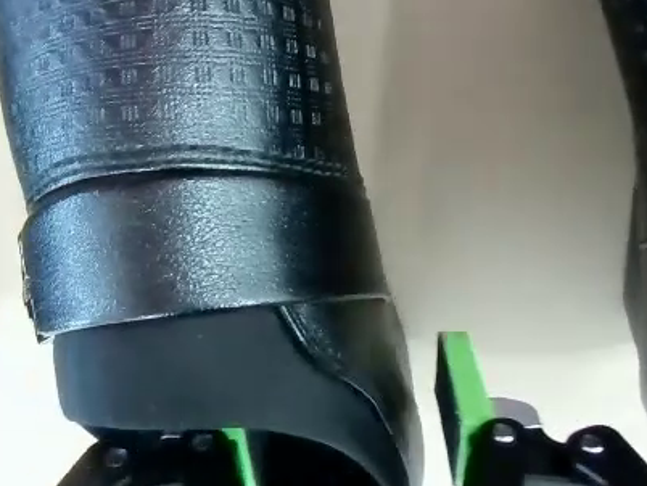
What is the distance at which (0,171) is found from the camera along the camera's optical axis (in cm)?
18.2

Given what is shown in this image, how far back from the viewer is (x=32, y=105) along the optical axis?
9.9 centimetres

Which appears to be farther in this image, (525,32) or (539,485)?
(525,32)

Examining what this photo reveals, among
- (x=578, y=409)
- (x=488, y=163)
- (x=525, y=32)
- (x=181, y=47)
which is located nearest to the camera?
(x=181, y=47)

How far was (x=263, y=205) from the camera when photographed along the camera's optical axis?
0.100 metres

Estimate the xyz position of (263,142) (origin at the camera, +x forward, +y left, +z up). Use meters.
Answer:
(0.101, 0.011, 0.018)

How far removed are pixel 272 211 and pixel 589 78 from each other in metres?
0.104

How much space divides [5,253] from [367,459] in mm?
170

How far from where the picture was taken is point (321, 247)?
107 mm

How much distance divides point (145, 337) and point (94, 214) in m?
0.023

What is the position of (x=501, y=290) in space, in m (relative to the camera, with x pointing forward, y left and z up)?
(0.194, -0.061, -0.017)

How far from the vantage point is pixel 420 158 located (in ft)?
0.550

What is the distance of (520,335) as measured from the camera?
0.675 ft

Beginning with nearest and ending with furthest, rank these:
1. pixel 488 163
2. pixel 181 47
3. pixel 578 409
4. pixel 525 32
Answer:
pixel 181 47
pixel 525 32
pixel 488 163
pixel 578 409

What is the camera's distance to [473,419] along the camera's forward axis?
0.111 metres

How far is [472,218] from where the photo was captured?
0.178 metres

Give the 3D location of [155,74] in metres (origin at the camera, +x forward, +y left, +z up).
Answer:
(0.095, 0.029, 0.029)

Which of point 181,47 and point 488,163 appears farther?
point 488,163

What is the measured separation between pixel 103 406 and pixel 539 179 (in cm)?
13.5

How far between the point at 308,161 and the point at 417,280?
0.098 meters

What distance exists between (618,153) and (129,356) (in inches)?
5.73

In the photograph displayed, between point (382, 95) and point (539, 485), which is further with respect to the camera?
point (382, 95)

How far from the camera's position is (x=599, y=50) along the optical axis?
14.2 cm
